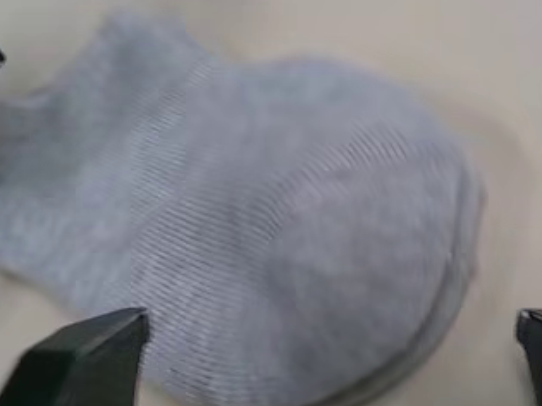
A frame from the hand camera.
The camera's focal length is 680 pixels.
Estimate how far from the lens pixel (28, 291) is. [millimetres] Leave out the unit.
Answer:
215
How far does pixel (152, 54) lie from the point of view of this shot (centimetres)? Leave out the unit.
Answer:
21.3
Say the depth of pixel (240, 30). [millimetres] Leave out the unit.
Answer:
240
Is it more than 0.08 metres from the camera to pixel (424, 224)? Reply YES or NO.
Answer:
YES.
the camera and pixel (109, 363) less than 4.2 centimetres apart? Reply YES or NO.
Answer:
NO.
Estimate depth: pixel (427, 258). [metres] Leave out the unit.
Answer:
0.117
